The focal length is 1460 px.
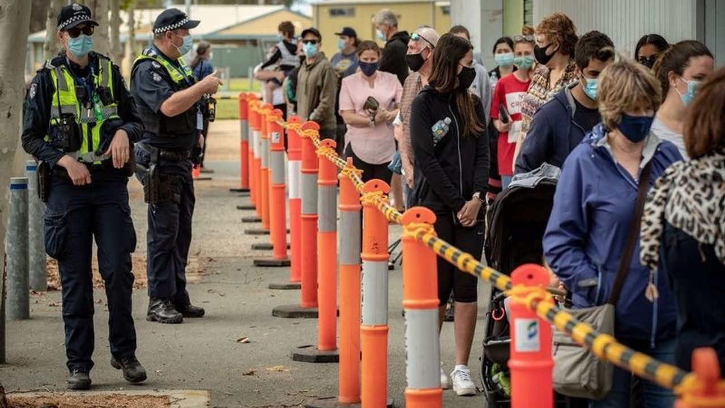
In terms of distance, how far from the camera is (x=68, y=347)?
28.0ft

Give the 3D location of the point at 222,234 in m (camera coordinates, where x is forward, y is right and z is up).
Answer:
(17.20, -1.64, -0.36)

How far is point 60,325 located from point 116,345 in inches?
88.4

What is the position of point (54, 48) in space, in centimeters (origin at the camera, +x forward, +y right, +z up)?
(1775, -374, 189)

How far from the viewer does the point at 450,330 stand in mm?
10398

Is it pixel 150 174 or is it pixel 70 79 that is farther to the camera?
pixel 150 174

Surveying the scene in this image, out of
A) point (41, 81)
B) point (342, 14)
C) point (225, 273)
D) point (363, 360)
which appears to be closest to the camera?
point (363, 360)

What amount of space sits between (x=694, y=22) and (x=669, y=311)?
20.0 feet

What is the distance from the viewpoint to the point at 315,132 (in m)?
10.9

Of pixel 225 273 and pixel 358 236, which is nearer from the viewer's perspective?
pixel 358 236

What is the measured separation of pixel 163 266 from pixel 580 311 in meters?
6.00

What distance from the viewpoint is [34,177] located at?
40.4 ft

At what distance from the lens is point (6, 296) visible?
11.0 meters

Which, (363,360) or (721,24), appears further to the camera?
(721,24)

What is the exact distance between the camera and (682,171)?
183 inches

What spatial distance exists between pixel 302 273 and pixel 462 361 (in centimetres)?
299

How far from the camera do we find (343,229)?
8.30m

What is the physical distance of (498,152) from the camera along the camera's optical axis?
12.8 metres

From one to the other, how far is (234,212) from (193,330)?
892 centimetres

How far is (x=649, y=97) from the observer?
5.40 meters

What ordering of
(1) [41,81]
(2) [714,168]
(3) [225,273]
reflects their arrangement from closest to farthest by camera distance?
(2) [714,168], (1) [41,81], (3) [225,273]

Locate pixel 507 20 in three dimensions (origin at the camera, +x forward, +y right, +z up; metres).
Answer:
(18.92, 1.88, 2.38)

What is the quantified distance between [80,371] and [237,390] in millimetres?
914
